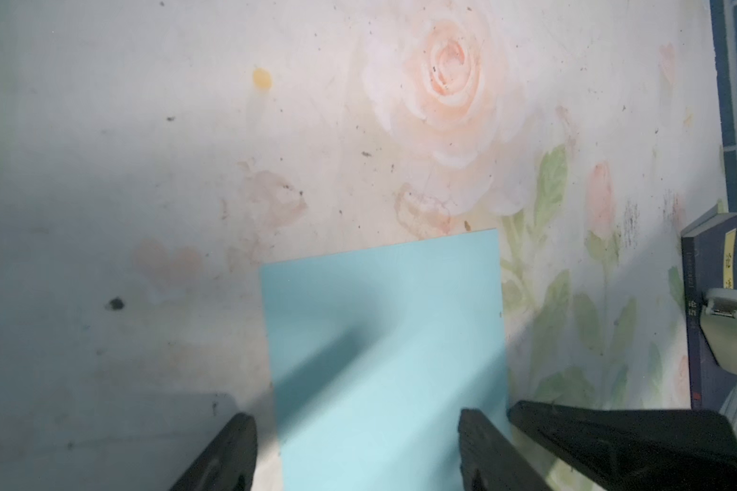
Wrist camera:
Fingertips: closer than 1 centimetre to the paper near [384, 322]? Reply YES or NO.
Answer:
NO
Fingertips: closer than 100 centimetres to the dark book? Reply YES or NO.
Answer:
YES
